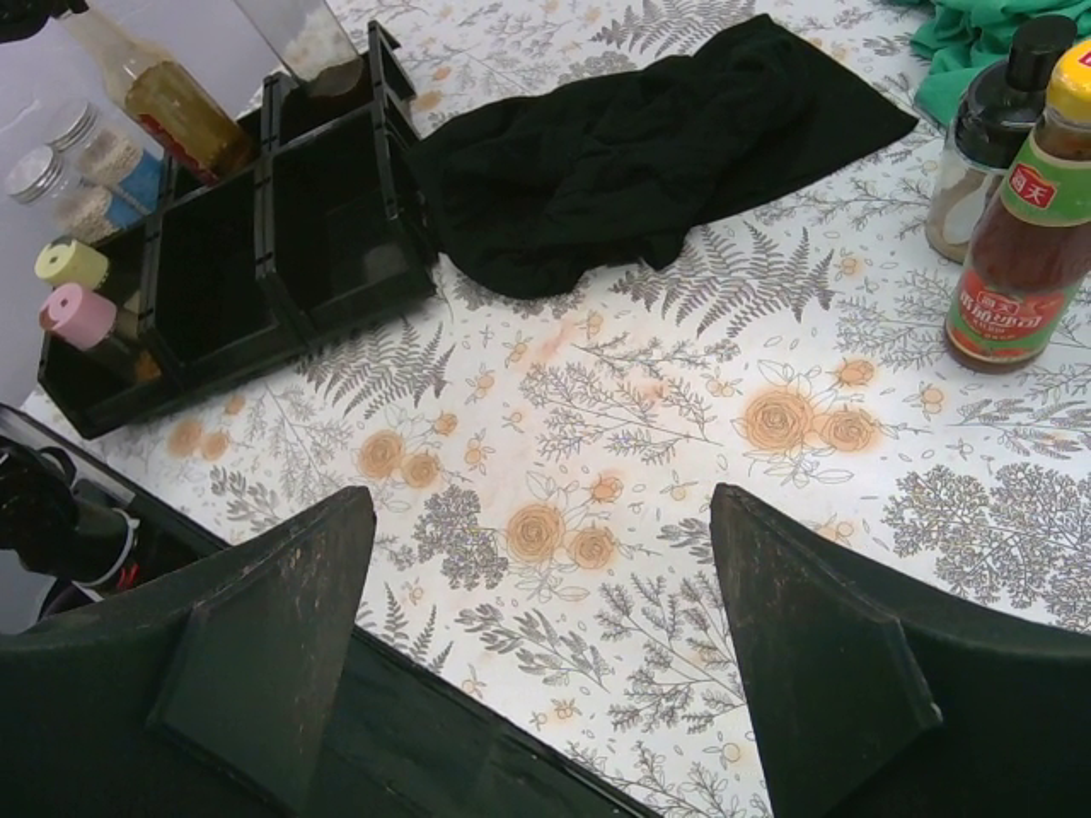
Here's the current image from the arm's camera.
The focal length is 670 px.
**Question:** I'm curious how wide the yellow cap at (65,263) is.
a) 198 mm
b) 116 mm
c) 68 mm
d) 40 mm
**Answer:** d

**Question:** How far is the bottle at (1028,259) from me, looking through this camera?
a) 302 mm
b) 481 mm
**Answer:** a

